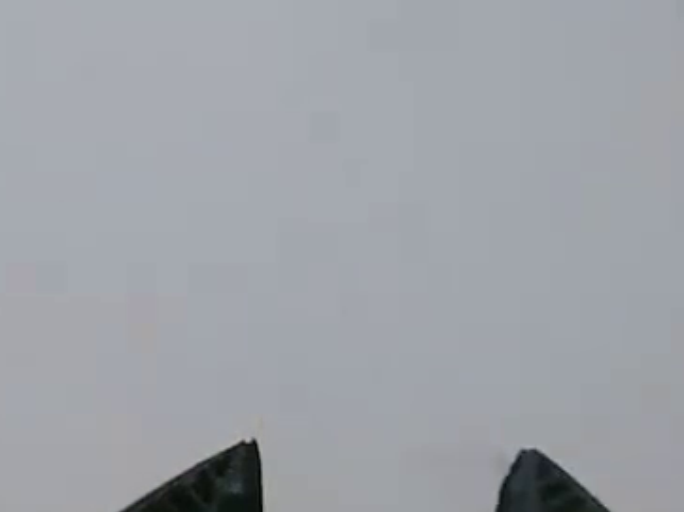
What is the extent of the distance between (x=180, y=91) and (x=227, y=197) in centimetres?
5.5

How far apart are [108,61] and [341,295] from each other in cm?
16.1

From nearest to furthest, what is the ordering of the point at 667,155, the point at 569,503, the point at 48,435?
the point at 569,503
the point at 667,155
the point at 48,435

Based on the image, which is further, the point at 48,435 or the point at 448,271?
the point at 48,435

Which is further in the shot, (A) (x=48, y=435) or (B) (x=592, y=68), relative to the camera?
(A) (x=48, y=435)

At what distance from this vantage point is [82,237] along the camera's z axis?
0.44 meters

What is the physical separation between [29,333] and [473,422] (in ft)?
0.80

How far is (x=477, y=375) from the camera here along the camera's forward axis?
37.9cm

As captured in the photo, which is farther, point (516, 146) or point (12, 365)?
point (12, 365)

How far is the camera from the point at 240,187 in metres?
0.40

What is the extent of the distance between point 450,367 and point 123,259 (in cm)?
17.4

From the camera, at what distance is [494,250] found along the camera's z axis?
36.7 centimetres

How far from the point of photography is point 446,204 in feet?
1.22

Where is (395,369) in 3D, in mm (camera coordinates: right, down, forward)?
(25, 52, 391)

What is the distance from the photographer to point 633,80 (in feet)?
1.11

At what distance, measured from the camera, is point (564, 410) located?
0.37 metres

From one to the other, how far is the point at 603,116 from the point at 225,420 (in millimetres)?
229

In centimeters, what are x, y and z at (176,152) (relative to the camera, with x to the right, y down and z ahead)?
(-8.0, -5.0, 41.2)

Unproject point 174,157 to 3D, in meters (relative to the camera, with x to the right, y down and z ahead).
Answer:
(-0.081, -0.047, 0.413)

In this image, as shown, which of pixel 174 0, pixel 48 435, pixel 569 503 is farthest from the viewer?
pixel 48 435

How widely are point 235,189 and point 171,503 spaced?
30.7 cm

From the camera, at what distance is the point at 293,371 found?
0.41 meters

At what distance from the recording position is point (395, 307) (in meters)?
0.39
